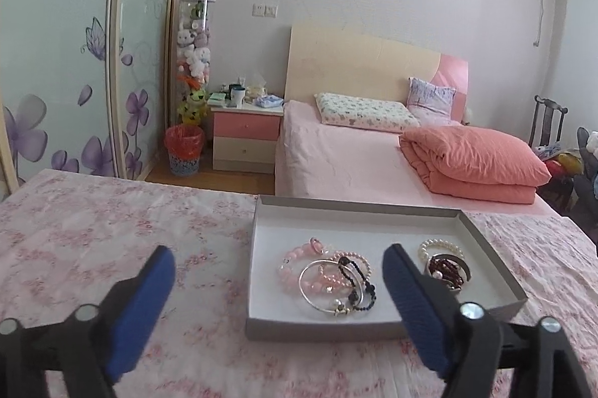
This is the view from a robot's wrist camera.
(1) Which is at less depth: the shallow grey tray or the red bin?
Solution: the shallow grey tray
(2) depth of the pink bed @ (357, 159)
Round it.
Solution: roughly 5 feet
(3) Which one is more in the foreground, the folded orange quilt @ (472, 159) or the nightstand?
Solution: the folded orange quilt
